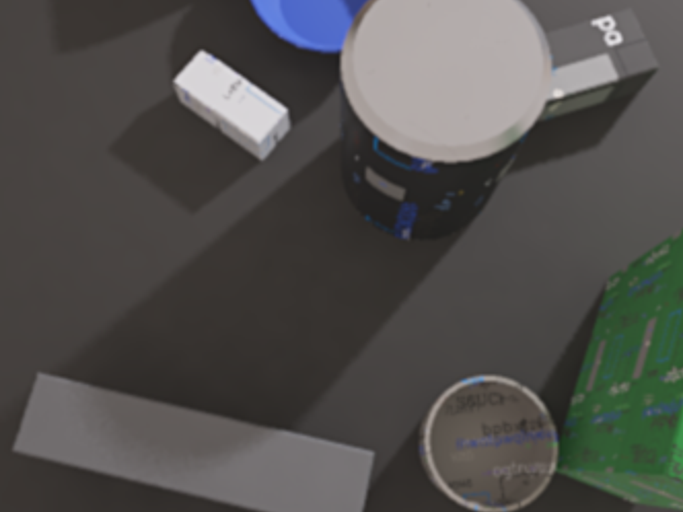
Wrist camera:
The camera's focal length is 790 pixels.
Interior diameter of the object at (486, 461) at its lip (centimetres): 4.9
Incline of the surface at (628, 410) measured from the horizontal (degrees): 90
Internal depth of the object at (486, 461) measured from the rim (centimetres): 3.0
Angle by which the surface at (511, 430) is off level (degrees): 0
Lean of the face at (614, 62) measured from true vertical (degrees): 90
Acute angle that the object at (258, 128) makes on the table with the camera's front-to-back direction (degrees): 54
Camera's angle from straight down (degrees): 14
